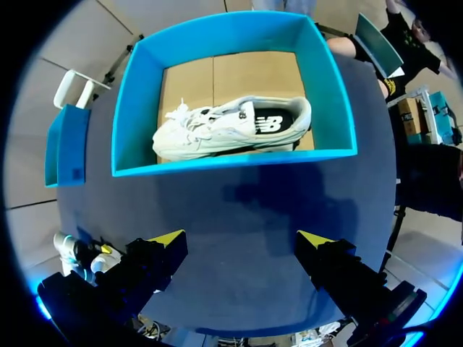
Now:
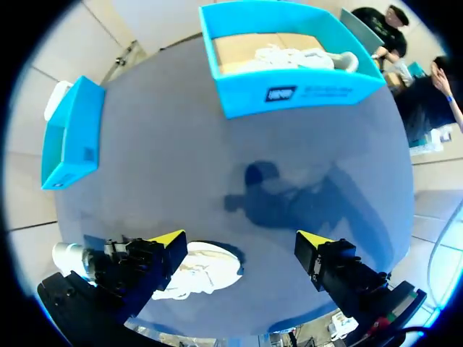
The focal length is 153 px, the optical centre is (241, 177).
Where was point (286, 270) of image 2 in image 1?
[201, 296]
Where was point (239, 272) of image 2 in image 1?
hidden
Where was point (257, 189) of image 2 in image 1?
hidden
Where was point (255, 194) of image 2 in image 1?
hidden
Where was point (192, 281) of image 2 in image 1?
hidden
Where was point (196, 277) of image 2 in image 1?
hidden
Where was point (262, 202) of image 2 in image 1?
hidden
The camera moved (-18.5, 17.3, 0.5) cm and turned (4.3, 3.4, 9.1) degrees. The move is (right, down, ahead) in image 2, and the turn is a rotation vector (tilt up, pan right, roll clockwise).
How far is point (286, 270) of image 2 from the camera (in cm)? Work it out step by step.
Same point in image 1: (201, 296)
Lens distortion: too large to triangulate
Depth by eye: about 29.8 cm
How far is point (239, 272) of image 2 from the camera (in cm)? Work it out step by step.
Same point in image 1: hidden, so can't triangulate
Depth by eye: about 23.9 cm
